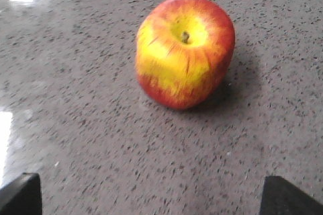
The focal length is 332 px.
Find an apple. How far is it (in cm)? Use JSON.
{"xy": [185, 51], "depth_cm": 19.6}
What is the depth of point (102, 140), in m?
0.258
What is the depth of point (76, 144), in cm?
25.8
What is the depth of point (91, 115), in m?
0.265
